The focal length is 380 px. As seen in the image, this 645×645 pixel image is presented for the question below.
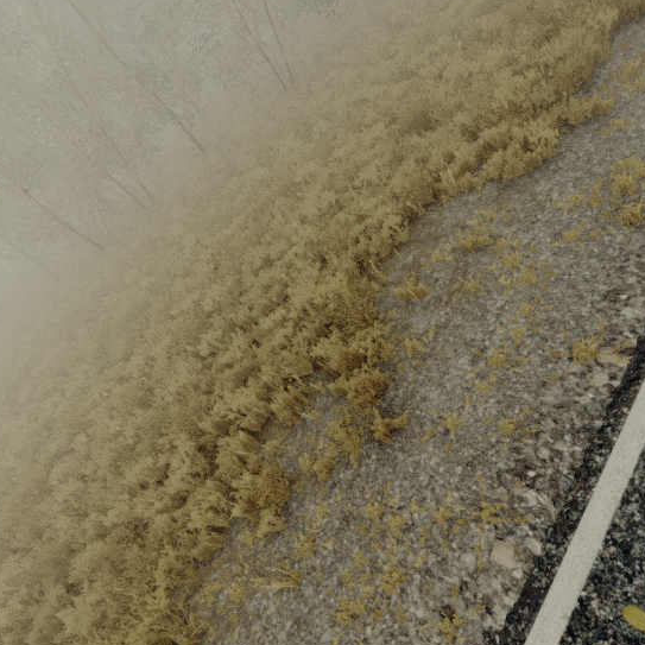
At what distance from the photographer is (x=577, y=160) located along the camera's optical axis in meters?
5.03

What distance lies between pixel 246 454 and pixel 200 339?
360 centimetres

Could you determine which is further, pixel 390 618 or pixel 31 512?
pixel 31 512

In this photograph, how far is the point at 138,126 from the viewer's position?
24.2 m

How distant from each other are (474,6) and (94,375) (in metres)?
14.3

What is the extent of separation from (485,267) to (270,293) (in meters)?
4.01

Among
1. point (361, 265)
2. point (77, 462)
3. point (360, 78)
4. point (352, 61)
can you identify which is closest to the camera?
point (361, 265)

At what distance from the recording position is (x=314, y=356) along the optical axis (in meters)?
5.86

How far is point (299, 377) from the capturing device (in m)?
5.93

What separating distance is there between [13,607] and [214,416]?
3884 millimetres

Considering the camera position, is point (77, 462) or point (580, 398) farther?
point (77, 462)

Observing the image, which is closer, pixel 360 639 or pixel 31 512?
pixel 360 639

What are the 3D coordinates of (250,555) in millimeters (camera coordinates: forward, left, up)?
(4362, 820, -2668)

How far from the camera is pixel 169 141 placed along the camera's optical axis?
28931mm

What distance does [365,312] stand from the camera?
5.27 metres

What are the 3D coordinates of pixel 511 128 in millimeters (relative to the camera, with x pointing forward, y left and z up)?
(5959, -3028, 3092)

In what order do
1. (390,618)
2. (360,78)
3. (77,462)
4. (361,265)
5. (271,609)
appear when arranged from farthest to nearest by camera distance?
(360,78) → (77,462) → (361,265) → (271,609) → (390,618)

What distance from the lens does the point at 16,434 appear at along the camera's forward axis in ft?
33.7

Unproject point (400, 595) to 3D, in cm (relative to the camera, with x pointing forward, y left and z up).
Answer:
(323, -69, -238)

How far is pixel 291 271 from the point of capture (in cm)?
771

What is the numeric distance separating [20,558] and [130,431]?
3303 mm

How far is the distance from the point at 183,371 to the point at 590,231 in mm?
6457

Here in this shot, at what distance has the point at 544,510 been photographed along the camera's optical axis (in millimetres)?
2947
